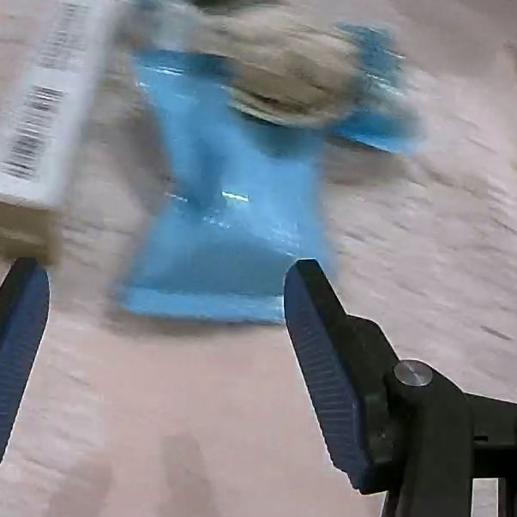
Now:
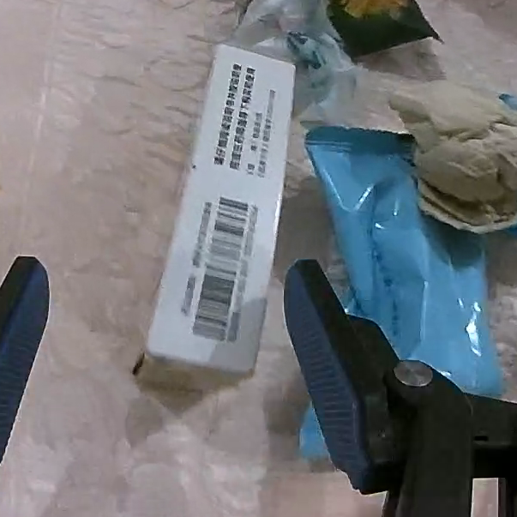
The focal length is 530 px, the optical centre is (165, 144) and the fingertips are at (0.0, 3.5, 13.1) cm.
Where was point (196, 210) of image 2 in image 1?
[21, 98]
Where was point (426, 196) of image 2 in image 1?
[244, 100]
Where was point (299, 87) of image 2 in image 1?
[124, 18]
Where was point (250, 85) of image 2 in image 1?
[81, 16]
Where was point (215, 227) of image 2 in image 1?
[31, 105]
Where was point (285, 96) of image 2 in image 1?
[105, 21]
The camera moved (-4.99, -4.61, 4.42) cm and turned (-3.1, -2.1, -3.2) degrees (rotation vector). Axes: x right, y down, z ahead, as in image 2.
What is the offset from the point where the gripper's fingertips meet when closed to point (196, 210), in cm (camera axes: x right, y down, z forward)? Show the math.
Same point in image 1: (21, 98)
Lens distortion: small
Corrected for the turn = (21, 98) rotated by (3.1, 2.1, 3.2) degrees = (44, 62)
Shift in x = 44 - 196 = -152 px
Pixels from centre = 44 - 165 = -121 px
Depth = (focal length × move right - pixels from centre × move ahead) / shift = (530 × (-4.99) - (-121) × 4.42) / (-152) = (-2644.7 - (-534.82)) / (-152) = -2109.88 / (-152) = 13.9 cm
Right of the camera = (x - centre x) × depth / focal length = (196 - 165) × 13.9 / 530 = 0.8 cm
Down from the camera = (y - centre y) × depth / focal length = (210 - 144) × 13.9 / 530 = 1.7 cm
Offset = (right, down, depth) - fingertips = (0.8, 1.7, 13.9) - (0.0, 3.5, 13.1) = (0.8, -1.8, 0.8) cm
Would the fingertips close on that exact spot? maybe
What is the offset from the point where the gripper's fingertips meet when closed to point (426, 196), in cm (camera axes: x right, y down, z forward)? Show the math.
Same point in image 1: (244, 100)
Lens distortion: too large to triangulate
Estimated depth ≈ 16.6 cm
Right of the camera ≈ 9.0 cm
Down from the camera ≈ 1.8 cm
Offset = (right, down, depth) - fingertips = (9.0, 1.8, 16.6) - (0.0, 3.5, 13.1) = (9.0, -1.7, 3.5) cm
Would the fingertips close on that exact spot? no
